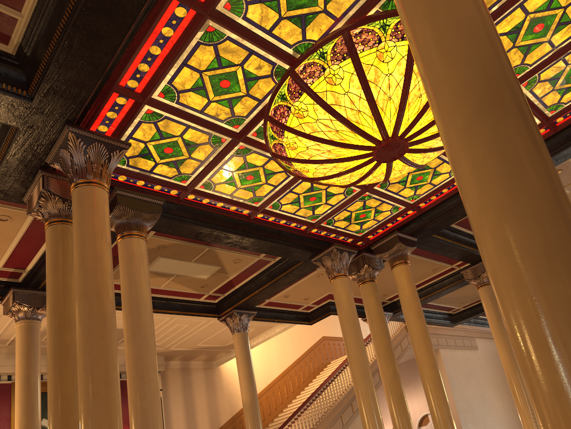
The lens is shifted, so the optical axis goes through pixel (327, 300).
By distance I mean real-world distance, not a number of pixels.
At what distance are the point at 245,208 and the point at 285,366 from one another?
1168 centimetres

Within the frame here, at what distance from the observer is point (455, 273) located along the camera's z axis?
12.6m

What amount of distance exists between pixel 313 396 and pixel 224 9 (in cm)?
1057

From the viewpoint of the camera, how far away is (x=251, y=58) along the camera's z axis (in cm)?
499

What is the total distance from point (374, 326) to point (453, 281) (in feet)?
14.4

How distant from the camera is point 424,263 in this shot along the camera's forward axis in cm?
1159

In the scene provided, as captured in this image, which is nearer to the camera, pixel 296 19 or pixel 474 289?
pixel 296 19

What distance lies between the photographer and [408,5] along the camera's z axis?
213 centimetres

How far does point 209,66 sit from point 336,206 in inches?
140

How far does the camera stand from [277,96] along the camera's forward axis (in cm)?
542

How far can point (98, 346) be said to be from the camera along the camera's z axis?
4.42 m

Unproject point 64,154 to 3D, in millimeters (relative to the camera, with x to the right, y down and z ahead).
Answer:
(-2725, -1525, 5054)

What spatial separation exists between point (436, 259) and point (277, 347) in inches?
346

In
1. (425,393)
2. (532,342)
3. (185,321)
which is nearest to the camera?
(532,342)

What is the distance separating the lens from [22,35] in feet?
14.0

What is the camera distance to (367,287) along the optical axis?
31.0 ft

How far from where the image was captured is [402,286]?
348 inches

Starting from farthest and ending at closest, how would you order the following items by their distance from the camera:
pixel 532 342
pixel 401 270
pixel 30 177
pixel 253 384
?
pixel 253 384
pixel 401 270
pixel 30 177
pixel 532 342

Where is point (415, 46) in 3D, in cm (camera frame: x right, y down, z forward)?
(38, -110, 211)

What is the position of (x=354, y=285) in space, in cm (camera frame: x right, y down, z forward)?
(77, -38, 1201)

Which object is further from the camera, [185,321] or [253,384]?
[185,321]

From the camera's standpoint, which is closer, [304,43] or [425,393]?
[304,43]

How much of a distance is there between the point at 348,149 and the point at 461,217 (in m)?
3.75
